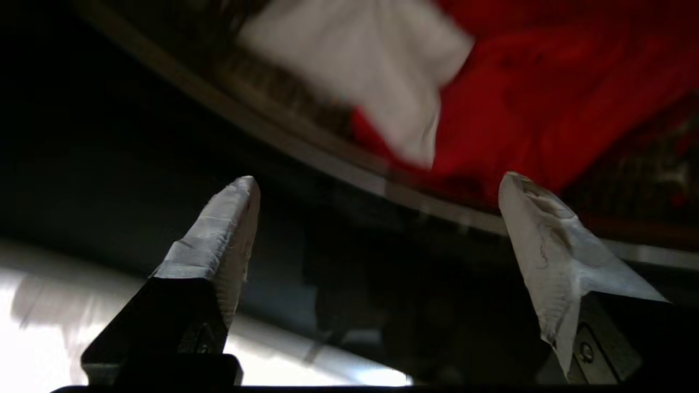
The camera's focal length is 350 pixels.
the spot at pixel (189,272) further from lens than the spot at pixel (241,160) -> no
If you measured straight from the spot at pixel (189,272) to the spot at pixel (241,160) with a ruler, what would you get? In inches, please. Digits only. -> 5.6
